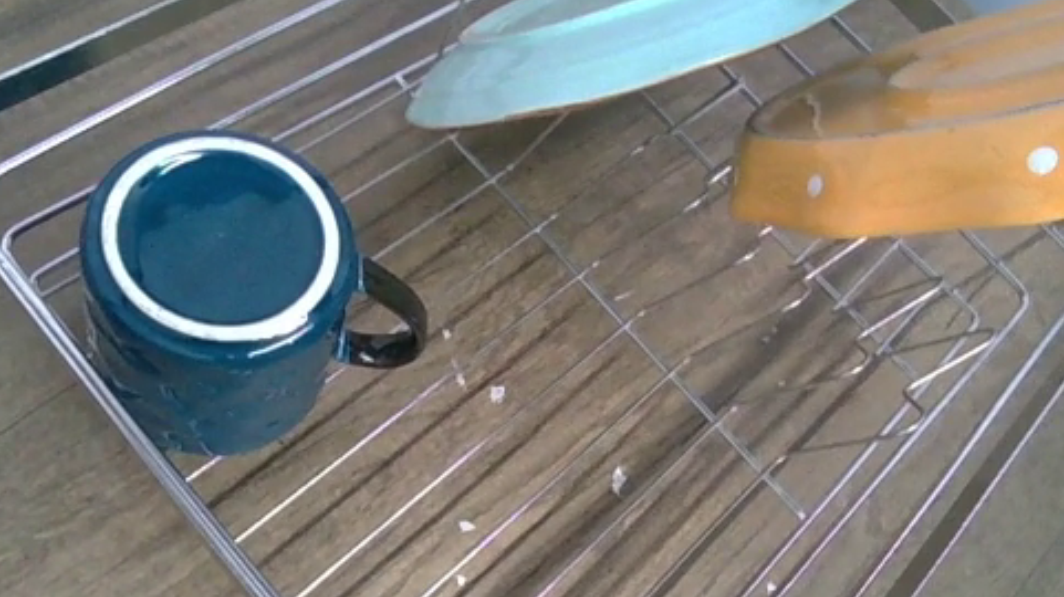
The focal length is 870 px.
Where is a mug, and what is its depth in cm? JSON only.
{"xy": [222, 262], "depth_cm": 25.9}
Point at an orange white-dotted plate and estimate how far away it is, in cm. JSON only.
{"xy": [1003, 118], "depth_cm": 22.2}
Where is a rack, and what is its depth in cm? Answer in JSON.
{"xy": [585, 556], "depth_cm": 37.4}
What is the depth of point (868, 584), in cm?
40.1
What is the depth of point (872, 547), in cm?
41.3
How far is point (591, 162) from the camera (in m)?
0.457
